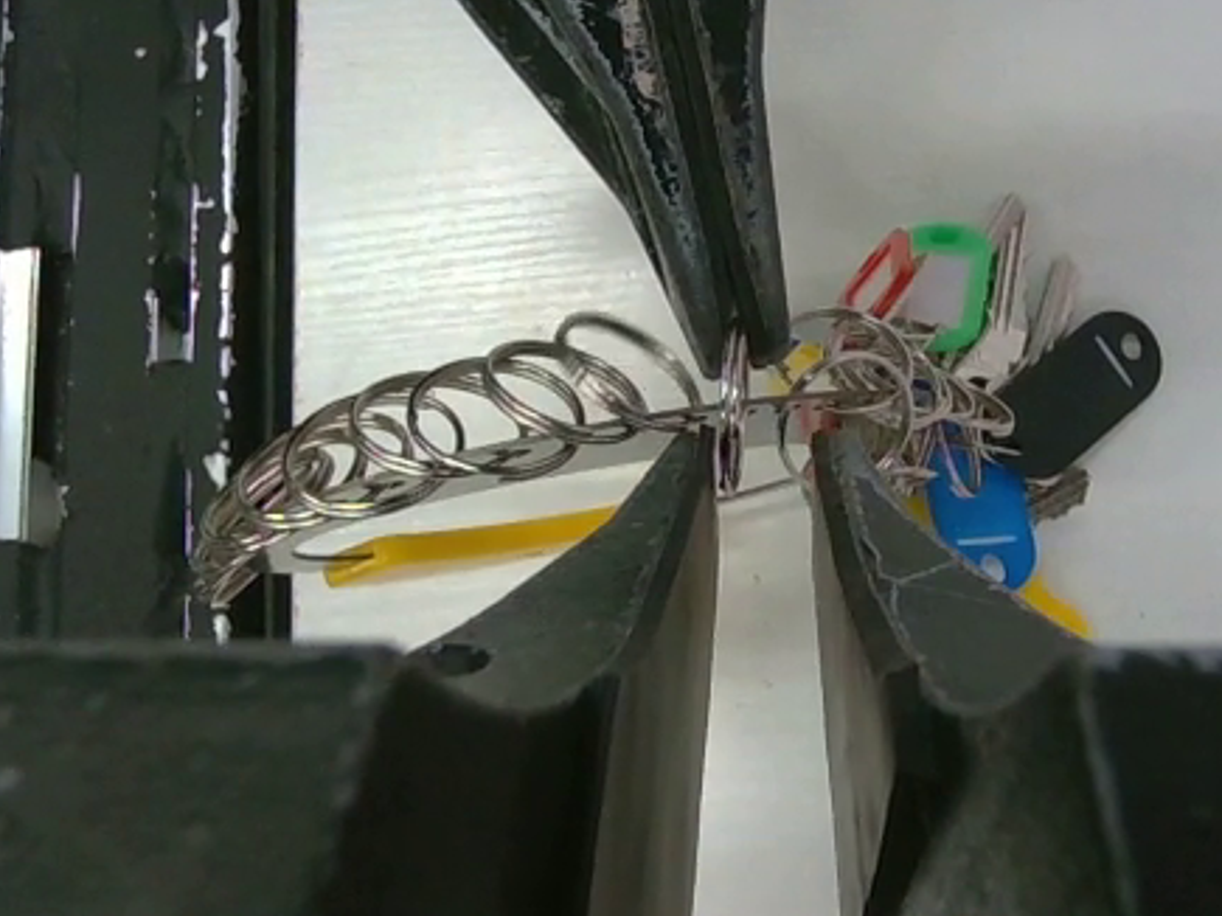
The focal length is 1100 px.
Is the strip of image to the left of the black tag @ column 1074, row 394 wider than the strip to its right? Yes.
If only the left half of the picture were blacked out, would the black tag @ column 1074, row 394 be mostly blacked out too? No.
